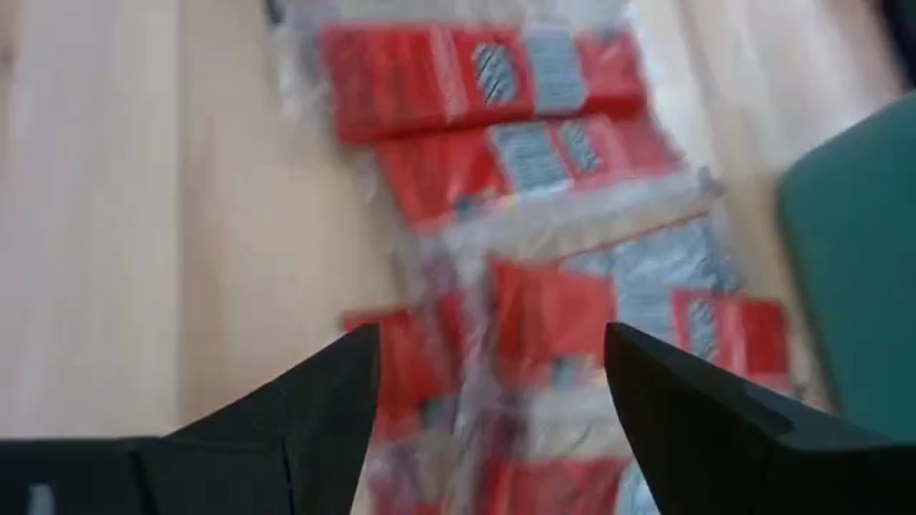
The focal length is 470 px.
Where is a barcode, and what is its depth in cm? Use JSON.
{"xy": [533, 163], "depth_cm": 19.8}
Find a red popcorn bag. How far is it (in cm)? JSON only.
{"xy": [424, 77], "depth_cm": 18.3}
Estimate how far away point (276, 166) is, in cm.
17.4
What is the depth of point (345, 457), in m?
0.081
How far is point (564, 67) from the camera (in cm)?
21.0
